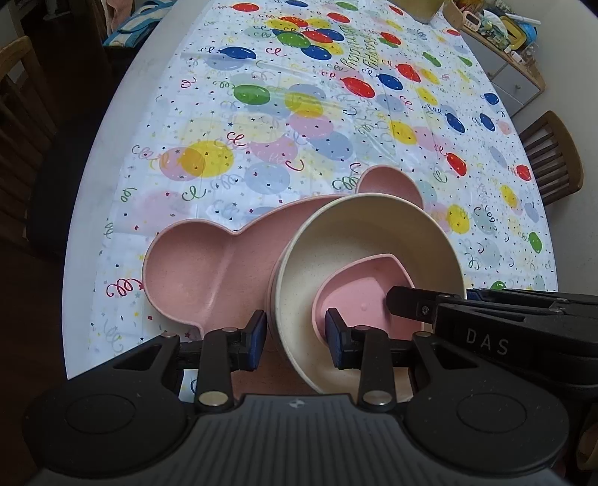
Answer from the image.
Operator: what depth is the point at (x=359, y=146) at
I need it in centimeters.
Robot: approx. 31.4cm
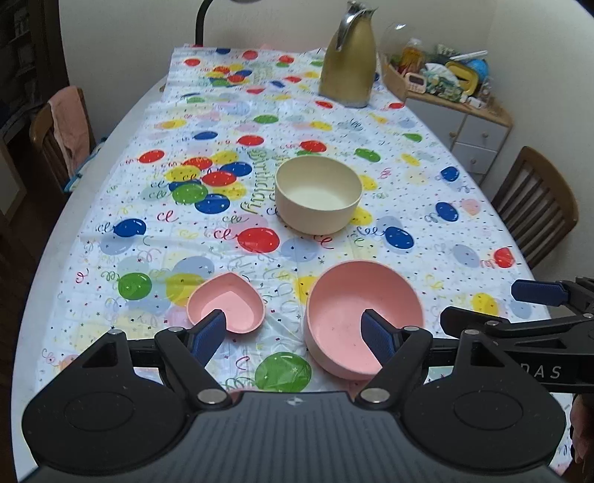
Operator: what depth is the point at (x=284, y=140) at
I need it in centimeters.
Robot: approx. 49.2cm
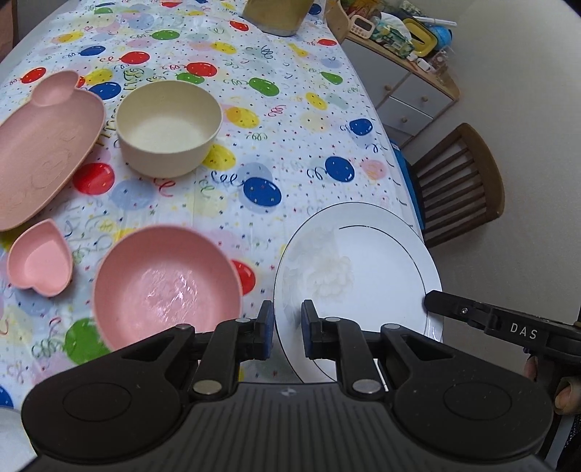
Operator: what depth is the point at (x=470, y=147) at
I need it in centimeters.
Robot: approx. 81.6cm
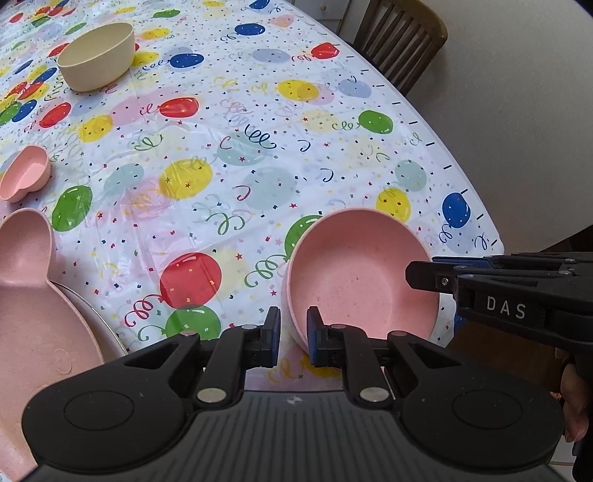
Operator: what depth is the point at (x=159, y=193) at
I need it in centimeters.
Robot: approx. 21.9cm
